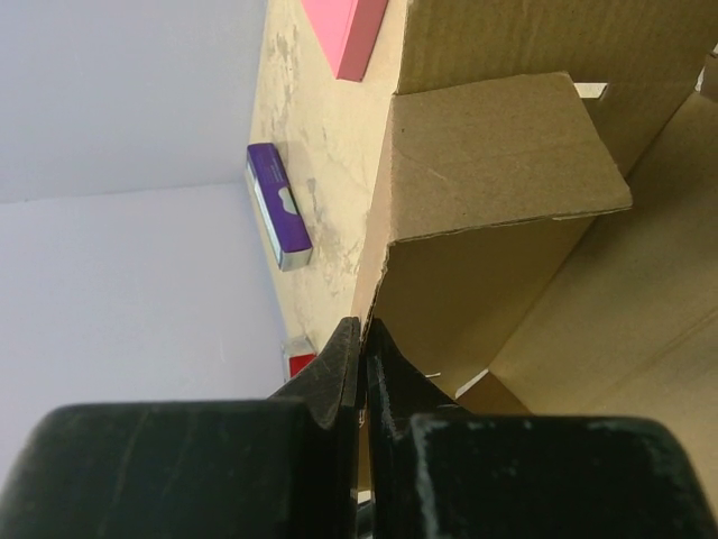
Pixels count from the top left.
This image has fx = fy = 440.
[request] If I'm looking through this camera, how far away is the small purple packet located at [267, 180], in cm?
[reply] 60.9 centimetres
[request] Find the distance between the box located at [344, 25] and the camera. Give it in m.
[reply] 0.322 metres
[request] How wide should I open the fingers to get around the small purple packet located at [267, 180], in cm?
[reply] 4.7 centimetres
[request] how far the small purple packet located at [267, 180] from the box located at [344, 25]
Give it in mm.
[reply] 317 millimetres
